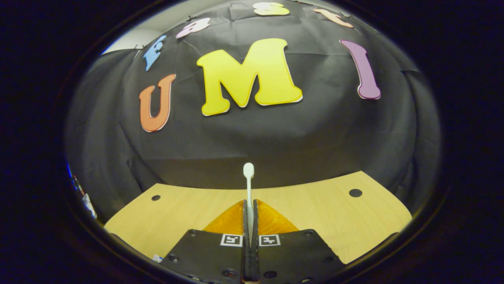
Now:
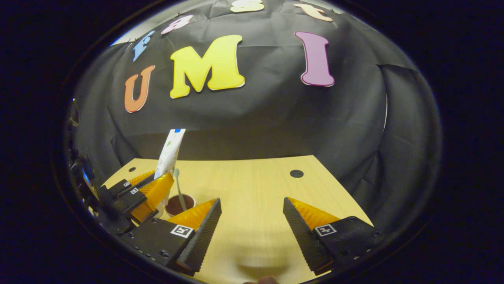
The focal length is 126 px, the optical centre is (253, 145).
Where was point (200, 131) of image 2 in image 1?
[248, 157]
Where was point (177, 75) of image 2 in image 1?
[210, 86]
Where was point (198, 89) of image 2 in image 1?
[242, 104]
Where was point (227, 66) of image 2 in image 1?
[278, 75]
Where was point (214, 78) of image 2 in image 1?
[262, 90]
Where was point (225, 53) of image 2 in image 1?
[271, 59]
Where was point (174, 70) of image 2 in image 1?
[205, 80]
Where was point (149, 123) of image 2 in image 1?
[174, 145]
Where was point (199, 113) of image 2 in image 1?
[247, 135]
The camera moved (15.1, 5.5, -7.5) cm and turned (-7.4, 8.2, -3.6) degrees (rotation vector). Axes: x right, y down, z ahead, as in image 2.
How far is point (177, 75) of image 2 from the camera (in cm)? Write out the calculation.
In image 1: (210, 86)
Lens distortion: too large to triangulate
Estimated depth ≈ 41.6 cm
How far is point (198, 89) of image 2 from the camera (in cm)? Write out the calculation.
In image 1: (242, 104)
Lens distortion: too large to triangulate
Estimated depth ≈ 44.4 cm
